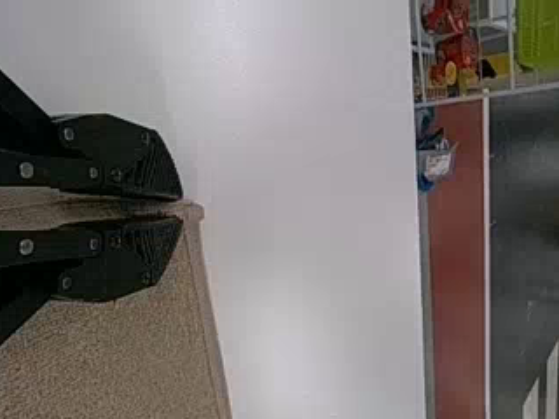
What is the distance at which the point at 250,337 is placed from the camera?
281 mm

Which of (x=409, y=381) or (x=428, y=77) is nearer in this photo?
(x=409, y=381)

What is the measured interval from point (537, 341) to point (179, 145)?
15.952 feet

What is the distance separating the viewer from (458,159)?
2.372 m

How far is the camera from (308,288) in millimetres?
314

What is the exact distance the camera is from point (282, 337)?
0.300 m

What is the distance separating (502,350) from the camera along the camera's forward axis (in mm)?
3130

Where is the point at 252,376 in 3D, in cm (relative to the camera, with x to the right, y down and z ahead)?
(-2.0, 12.5, 28.5)

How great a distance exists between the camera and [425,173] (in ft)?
6.113

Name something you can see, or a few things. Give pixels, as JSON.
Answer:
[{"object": "towel", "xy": [114, 348]}]

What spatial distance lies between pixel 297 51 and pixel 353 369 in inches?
11.44

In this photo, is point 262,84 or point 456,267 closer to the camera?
point 262,84

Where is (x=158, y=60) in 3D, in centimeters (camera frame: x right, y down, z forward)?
(-6.9, -8.6, 22.2)

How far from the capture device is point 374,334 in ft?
1.239

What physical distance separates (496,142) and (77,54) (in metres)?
3.129

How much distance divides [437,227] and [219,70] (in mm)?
2269

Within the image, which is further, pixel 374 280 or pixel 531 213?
pixel 531 213

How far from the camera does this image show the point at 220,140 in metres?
0.252
